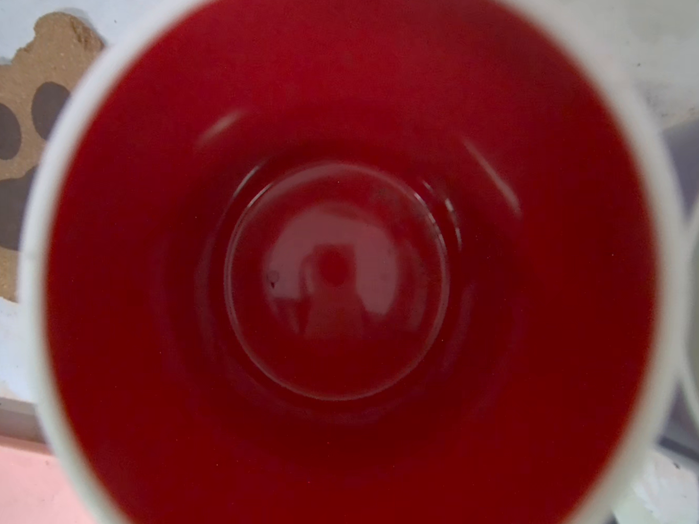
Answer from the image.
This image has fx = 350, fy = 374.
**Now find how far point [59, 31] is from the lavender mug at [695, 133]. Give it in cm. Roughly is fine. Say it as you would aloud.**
twenty-two centimetres

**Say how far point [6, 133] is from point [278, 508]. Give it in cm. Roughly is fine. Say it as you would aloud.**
nineteen centimetres

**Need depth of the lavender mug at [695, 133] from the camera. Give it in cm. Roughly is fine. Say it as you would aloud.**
eight centimetres

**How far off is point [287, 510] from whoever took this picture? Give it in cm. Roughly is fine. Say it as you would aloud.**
six centimetres

